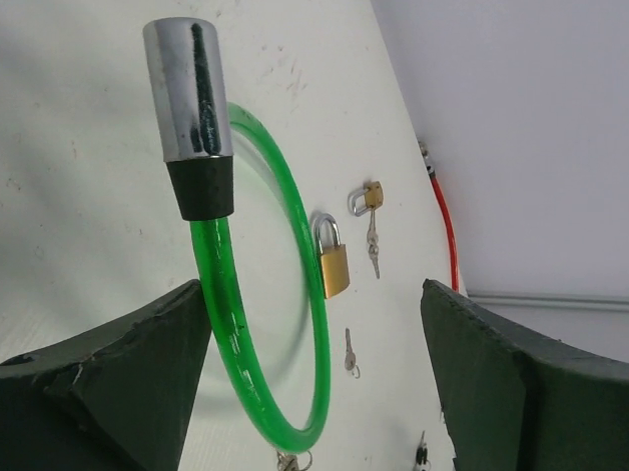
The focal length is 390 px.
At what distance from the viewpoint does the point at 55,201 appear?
0.547 ft

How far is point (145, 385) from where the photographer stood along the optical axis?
0.092m

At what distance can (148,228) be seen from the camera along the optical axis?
8.08 inches

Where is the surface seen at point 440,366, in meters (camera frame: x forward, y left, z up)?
(0.124, -0.040, -0.042)

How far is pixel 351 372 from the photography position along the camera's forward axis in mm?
405

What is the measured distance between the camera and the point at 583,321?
0.909 m

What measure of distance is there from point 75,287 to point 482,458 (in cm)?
16.9

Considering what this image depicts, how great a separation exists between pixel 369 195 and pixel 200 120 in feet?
1.167

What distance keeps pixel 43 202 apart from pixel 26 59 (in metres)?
0.058

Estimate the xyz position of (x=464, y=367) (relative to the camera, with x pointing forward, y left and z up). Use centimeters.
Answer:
(10.4, -4.0, -3.5)

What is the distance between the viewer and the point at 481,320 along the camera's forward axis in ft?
0.322

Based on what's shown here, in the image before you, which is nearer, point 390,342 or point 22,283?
point 22,283

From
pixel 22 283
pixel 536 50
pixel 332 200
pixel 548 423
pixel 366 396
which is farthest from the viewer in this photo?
pixel 536 50

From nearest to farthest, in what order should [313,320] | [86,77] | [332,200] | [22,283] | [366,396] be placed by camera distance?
[22,283] → [86,77] → [313,320] → [332,200] → [366,396]

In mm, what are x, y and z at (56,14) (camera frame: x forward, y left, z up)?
(170, 112, 96)

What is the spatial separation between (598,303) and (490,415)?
103.5 cm

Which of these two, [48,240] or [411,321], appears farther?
[411,321]

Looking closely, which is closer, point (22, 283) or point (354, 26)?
point (22, 283)

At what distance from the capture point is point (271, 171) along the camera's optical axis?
0.295m

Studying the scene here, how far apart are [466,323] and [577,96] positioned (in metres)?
0.581

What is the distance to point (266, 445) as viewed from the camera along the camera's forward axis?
283 millimetres

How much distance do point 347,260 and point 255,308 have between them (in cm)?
12.3

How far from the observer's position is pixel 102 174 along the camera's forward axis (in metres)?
0.185
